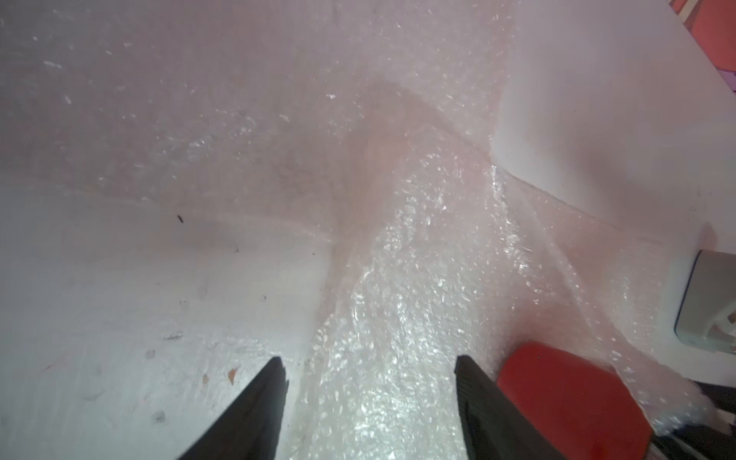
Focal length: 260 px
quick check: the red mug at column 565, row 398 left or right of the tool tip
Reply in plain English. Going by the photo, right.
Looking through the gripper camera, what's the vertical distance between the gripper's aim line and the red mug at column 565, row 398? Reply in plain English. Should be 7.5cm down.
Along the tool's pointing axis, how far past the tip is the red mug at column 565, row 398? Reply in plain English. Around 3.6cm forward.
